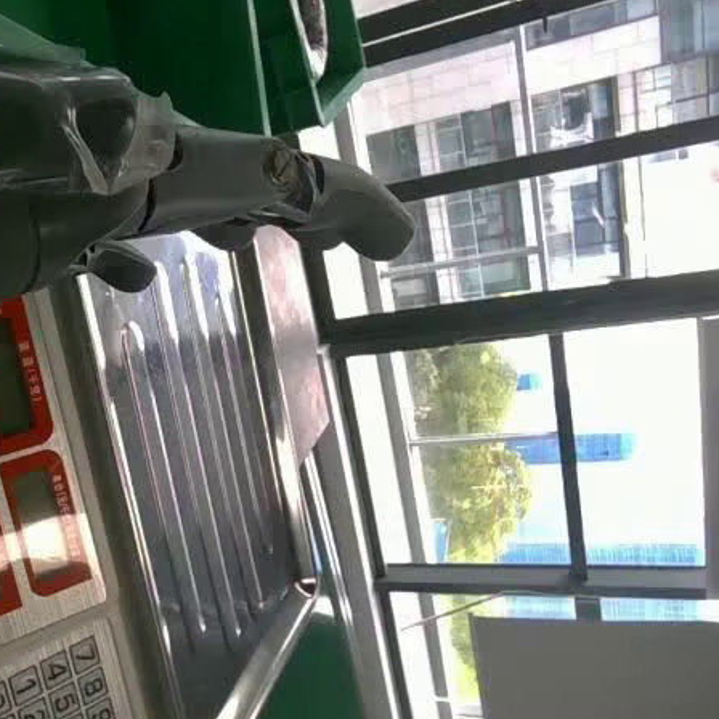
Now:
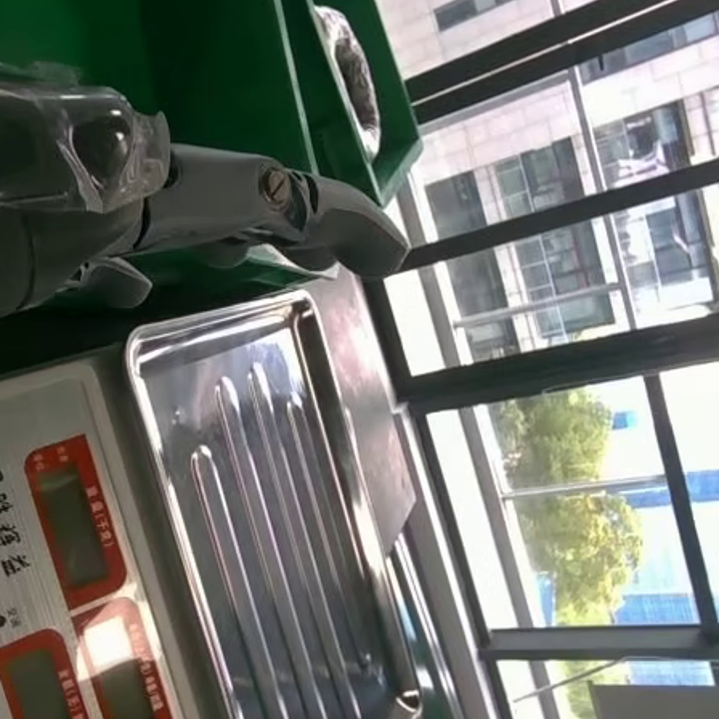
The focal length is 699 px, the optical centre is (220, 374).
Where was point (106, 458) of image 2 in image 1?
[40, 317]
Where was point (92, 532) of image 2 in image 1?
[21, 385]
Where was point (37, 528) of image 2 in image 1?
out of view
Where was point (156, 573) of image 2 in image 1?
[81, 432]
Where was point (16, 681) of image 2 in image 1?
out of view
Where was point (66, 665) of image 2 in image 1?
out of view
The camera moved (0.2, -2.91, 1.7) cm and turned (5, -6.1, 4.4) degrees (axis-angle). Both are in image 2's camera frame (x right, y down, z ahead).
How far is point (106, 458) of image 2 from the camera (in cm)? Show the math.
Same point in image 1: (40, 317)
Lens distortion: small
Corrected for the turn = (40, 317) rotated by (-5, 6.1, -4.4) degrees = (116, 390)
Disparity in y = 390 - 458 = -68 px
Pixels from centre = 390 - 374 = 16 px
Depth = (focal length * move down - pixels from centre * move ahead) / disparity = (699 * (-2.91) - 16 * 1.7) / (-68) = (-2034.09 - 27.2) / (-68) = -2061.29 / (-68) = 30.3 cm
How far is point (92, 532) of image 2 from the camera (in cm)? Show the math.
Same point in image 1: (21, 385)
Lens distortion: small
Corrected for the turn = (21, 385) rotated by (-5, 6.1, -4.4) degrees = (102, 457)
Disparity in y = 457 - 532 = -75 px
Pixels from centre = 457 - 374 = 83 px
Depth = (focal length * move down - pixels from centre * move ahead) / disparity = (699 * (-2.91) - 83 * 1.7) / (-75) = (-2034.09 - 141.1) / (-75) = -2175.19 / (-75) = 29.0 cm
